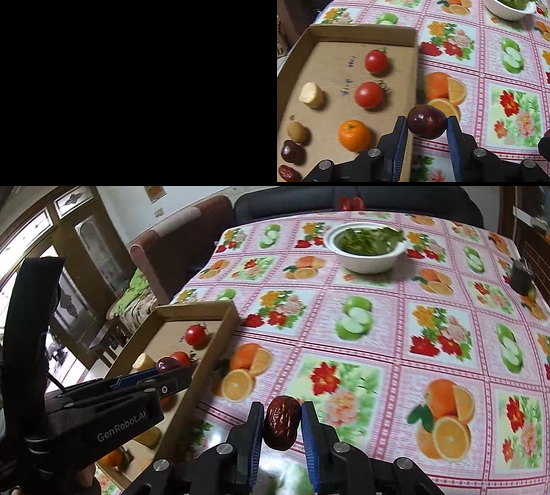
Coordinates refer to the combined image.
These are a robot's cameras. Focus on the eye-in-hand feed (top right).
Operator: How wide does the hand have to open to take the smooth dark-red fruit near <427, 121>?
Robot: 29 mm.
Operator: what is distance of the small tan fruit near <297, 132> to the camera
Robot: 152 mm.
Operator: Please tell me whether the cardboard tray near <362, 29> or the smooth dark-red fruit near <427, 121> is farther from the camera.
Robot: The cardboard tray.
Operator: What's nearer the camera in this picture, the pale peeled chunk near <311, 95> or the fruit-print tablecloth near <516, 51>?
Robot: The pale peeled chunk.
